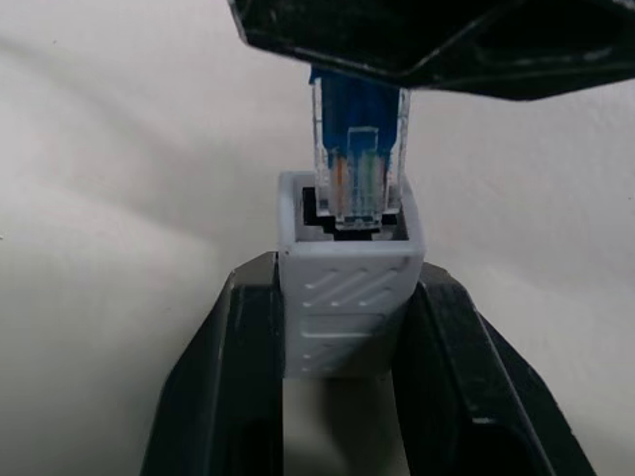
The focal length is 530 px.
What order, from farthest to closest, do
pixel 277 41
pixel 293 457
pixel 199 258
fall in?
1. pixel 199 258
2. pixel 293 457
3. pixel 277 41

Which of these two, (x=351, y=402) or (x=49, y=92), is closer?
(x=351, y=402)

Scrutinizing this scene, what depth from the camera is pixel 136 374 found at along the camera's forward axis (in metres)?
0.087

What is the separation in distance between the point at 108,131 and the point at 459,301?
0.090m

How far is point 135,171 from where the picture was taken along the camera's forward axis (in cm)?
11.6

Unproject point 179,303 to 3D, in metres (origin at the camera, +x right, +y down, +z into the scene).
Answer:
(-0.025, 0.012, 0.094)

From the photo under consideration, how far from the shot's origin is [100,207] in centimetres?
10.9

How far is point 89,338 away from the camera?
0.304 ft

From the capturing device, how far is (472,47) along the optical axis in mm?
50

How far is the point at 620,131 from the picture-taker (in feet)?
0.463

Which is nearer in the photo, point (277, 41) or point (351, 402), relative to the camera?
point (277, 41)

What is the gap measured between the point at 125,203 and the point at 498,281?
0.077m

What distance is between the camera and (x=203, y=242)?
0.342 feet

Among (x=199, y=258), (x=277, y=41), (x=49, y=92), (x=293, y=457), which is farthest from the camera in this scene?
(x=49, y=92)

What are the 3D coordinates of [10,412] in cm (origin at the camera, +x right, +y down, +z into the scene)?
(-5.1, 2.9, 8.4)

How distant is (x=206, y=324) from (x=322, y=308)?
0.057 feet

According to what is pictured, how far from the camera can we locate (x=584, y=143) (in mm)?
136

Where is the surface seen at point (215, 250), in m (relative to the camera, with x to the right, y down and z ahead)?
(-0.020, 0.002, 0.103)

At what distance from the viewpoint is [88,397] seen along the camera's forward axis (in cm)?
8.6

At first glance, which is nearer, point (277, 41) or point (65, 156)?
point (277, 41)

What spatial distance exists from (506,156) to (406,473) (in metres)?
0.081

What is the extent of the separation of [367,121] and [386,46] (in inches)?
0.59
